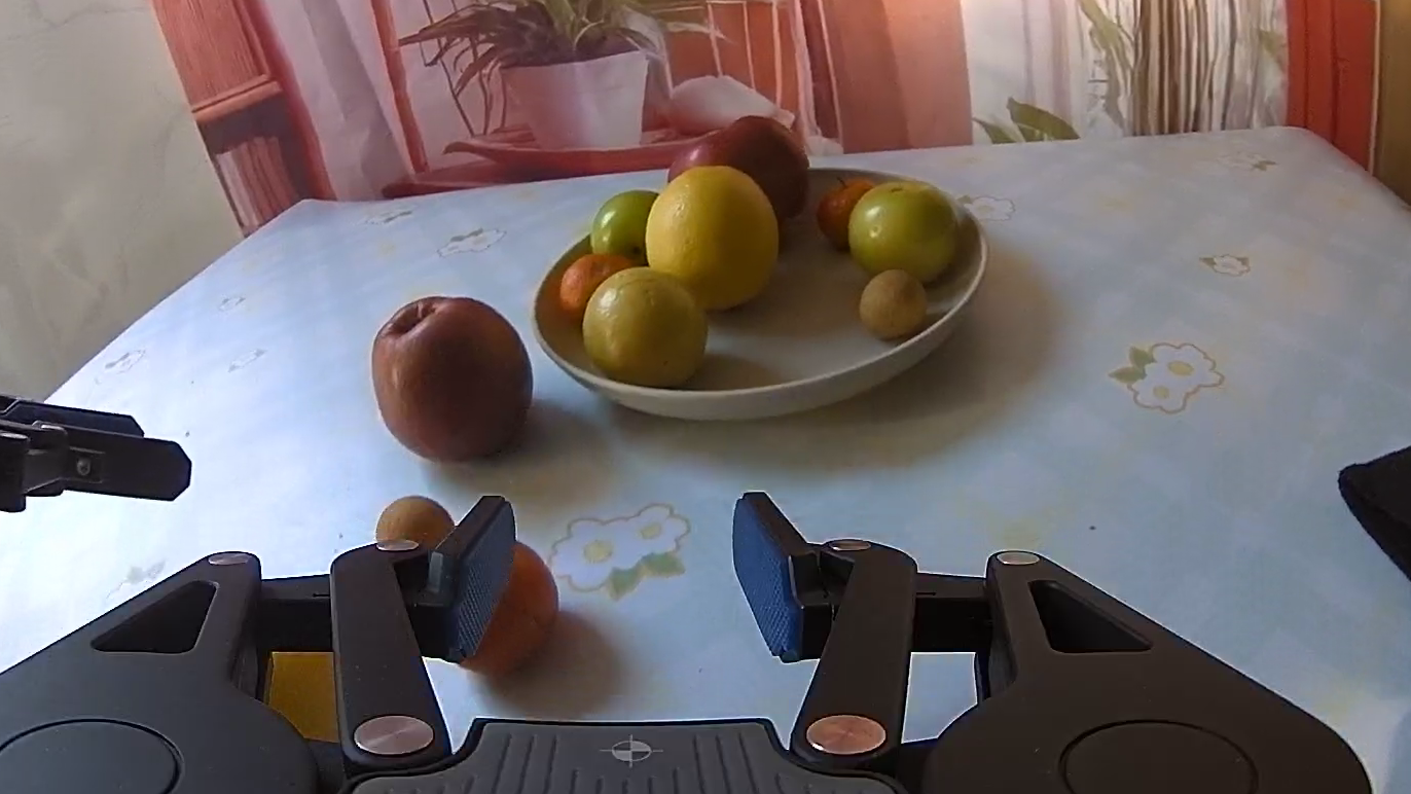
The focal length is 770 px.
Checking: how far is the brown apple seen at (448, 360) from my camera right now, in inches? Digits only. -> 10.6
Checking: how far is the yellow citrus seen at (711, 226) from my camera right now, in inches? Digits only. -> 11.9
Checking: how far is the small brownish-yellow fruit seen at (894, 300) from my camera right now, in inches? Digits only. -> 10.8
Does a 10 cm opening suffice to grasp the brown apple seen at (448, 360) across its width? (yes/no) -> Yes
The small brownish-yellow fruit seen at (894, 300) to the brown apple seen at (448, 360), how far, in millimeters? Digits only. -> 164
